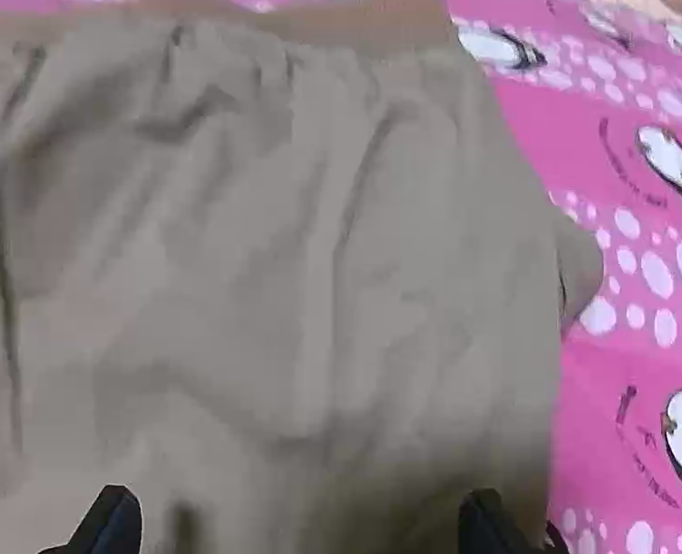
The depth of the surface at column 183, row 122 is 7.4 inches.
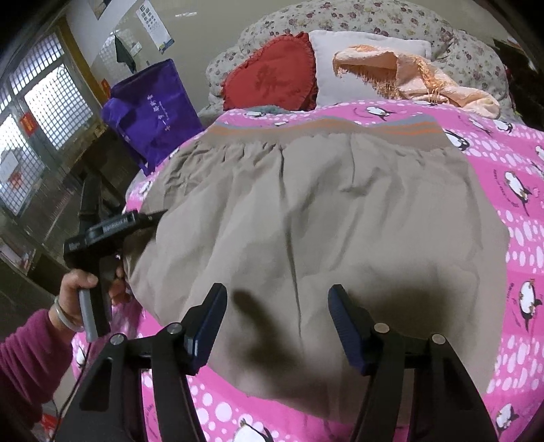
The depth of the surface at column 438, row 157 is 5.6 inches.
